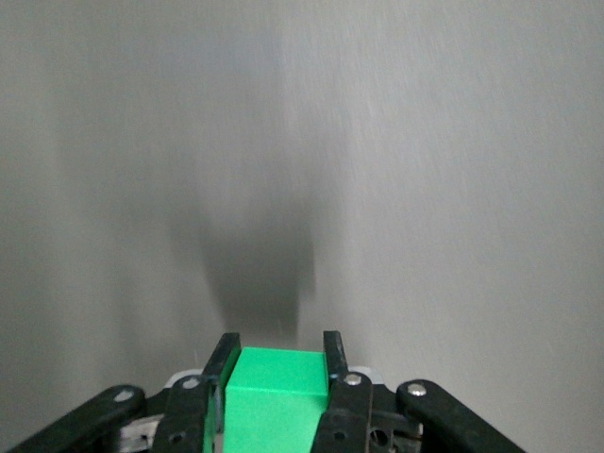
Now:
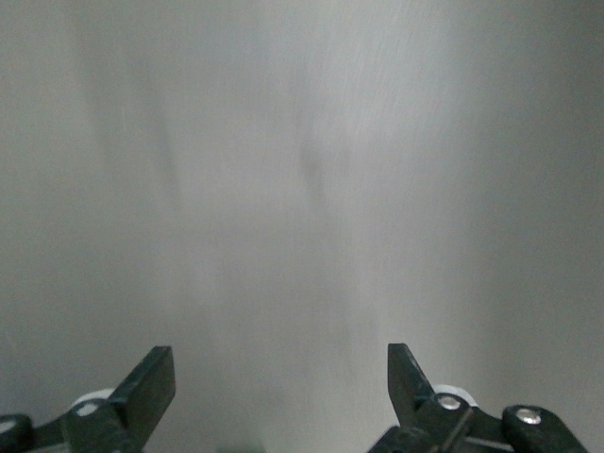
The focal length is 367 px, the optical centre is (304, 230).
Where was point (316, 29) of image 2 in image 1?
[447, 289]
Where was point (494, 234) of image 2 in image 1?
out of view
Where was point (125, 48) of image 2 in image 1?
[203, 293]
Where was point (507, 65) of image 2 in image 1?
out of view
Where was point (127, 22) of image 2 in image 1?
[210, 263]
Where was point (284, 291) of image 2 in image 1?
out of view
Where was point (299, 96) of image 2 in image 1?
[418, 363]
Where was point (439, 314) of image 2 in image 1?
out of view
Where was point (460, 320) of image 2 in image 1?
out of view
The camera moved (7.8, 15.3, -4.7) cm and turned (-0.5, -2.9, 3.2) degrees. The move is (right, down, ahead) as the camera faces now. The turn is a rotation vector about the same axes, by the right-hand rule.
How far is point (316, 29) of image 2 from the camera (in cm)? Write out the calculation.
Match in image 1: (447, 289)
Lens distortion: small
Without the rotation = (447, 289) rotated by (0.5, 2.9, -3.2) degrees = (472, 278)
Disparity in y = 278 - 29 = 249 px
Pixels from centre = 278 - 230 = 48 px
Depth = (focal length * move down - pixels from centre * move ahead) / disparity = (367 * 15.3 - 48 * (-4.7)) / 249 = (5615.1 - (-225.6)) / 249 = 5840.7 / 249 = 23.5 cm
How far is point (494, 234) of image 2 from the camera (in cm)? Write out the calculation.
Match in image 1: out of view, so can't triangulate
Depth by eye: about 24.9 cm
